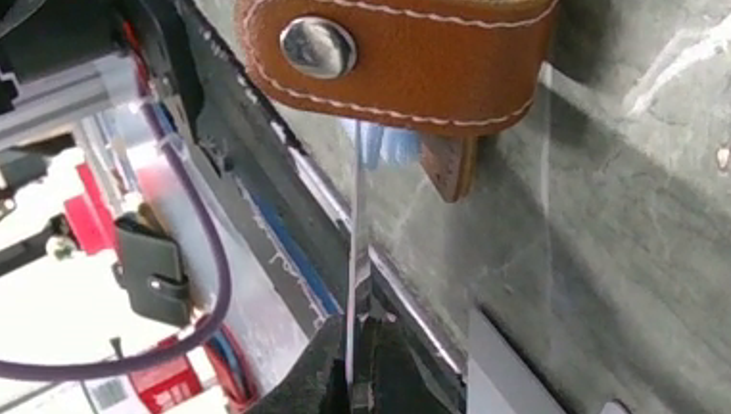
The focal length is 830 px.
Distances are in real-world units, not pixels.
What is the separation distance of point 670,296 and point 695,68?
3.6cm

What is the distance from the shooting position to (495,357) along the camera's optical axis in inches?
7.15

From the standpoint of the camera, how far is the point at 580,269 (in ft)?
0.449

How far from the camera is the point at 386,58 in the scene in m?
0.106

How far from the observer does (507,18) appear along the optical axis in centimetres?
10.1

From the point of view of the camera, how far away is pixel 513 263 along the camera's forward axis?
6.24 inches

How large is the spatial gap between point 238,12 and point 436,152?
55 mm

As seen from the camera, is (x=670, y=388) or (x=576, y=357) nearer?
(x=670, y=388)

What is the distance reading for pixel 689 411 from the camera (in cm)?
12.3

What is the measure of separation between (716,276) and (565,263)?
0.037m

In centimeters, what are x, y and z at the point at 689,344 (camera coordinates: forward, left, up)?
(11.7, -4.6, -2.0)

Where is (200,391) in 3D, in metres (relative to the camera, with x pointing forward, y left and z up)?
(0.759, 0.150, -0.169)

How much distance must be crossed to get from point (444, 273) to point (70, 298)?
9.250ft

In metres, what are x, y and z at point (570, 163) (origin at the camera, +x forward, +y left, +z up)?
(0.126, -0.031, 0.007)

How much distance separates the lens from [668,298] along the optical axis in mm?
117

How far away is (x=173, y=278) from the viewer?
78.0 cm

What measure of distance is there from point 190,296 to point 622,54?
2.353 ft

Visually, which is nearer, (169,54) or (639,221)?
(639,221)

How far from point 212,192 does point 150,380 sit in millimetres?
360

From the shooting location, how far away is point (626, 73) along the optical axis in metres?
0.106

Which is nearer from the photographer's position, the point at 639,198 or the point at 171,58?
the point at 639,198

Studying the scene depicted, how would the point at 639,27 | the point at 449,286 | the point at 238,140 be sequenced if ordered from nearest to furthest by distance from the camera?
1. the point at 639,27
2. the point at 449,286
3. the point at 238,140

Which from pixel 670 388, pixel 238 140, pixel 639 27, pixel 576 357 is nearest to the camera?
pixel 639 27
